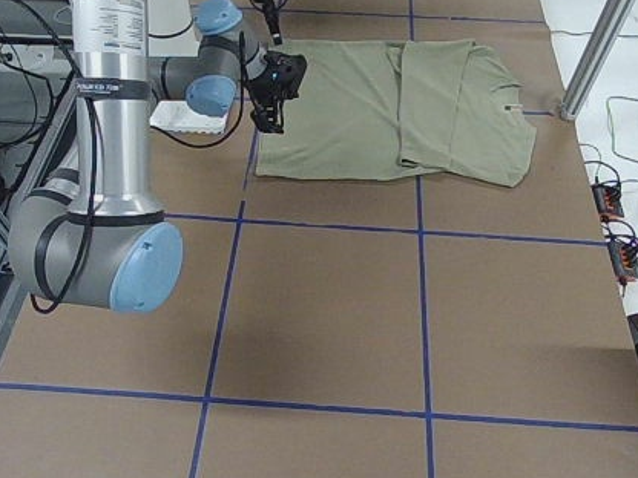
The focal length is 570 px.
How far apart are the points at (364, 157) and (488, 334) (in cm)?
51.6
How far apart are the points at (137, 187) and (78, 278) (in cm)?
13.0
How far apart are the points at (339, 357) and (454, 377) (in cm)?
21.5
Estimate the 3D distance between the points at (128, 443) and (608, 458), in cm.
82.1
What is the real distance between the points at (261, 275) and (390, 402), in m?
0.364
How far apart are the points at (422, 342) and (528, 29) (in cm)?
107.3
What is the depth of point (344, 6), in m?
1.719
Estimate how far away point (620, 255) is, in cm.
128.6
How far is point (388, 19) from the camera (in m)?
1.690
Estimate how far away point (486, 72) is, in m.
1.542
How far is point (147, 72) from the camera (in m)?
0.680
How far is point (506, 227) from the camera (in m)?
1.247
